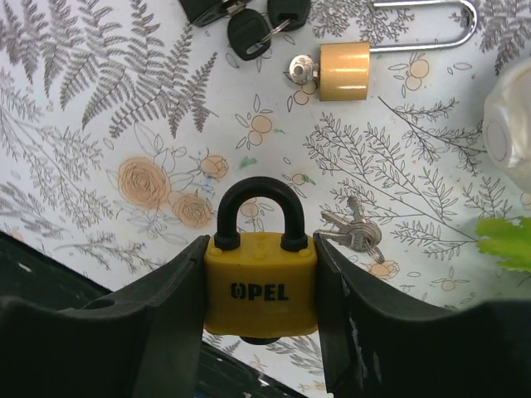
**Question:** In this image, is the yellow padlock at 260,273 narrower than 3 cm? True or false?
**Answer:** False

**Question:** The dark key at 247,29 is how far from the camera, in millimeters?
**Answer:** I'd say 168 mm.

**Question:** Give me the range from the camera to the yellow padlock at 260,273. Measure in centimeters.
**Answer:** 11.7 cm, roughly.

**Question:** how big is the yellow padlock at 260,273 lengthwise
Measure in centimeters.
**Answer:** 6.1 cm.

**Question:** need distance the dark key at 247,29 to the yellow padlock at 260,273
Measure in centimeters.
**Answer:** Straight line: 12.6 cm.

